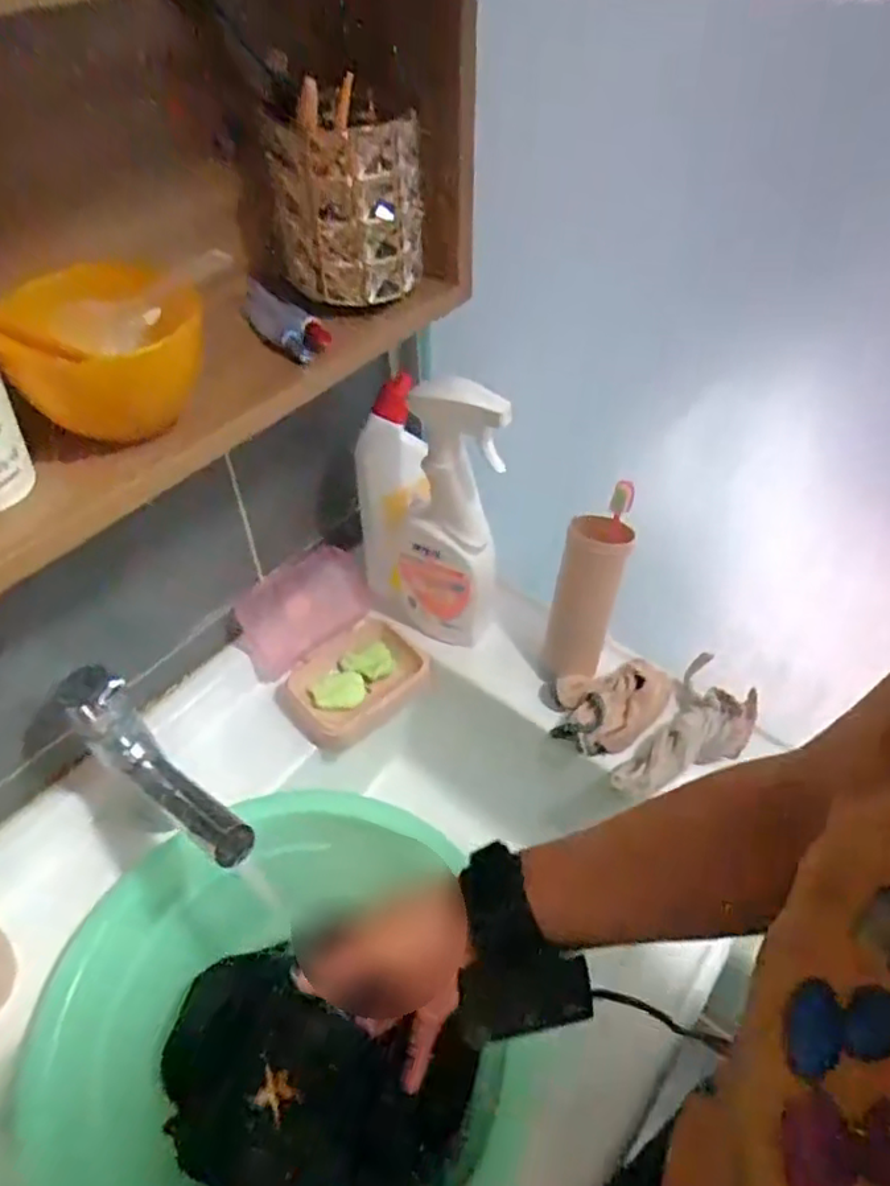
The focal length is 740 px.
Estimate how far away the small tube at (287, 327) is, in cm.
49.0
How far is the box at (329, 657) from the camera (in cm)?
71.3
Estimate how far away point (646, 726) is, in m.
0.66
